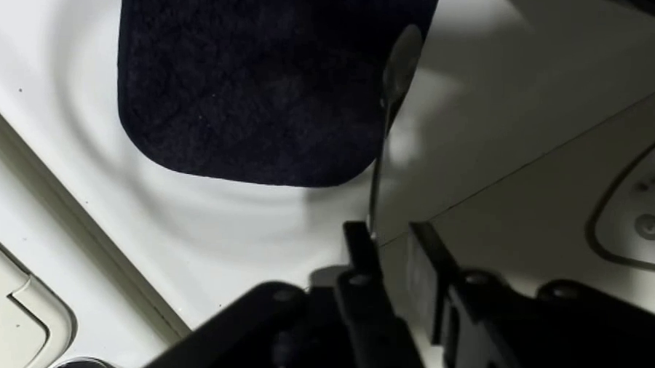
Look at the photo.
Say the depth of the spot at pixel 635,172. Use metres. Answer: As far as I can tell, the spot at pixel 635,172 is 0.393 metres from the camera.
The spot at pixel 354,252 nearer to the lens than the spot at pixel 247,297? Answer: No
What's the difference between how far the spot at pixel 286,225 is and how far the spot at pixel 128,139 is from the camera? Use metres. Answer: Along the optical axis, the spot at pixel 286,225 is offset behind the spot at pixel 128,139 by 0.072 metres.
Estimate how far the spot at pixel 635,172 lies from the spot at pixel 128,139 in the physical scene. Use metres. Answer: The segment joining the spot at pixel 128,139 and the spot at pixel 635,172 has a length of 0.344 metres.
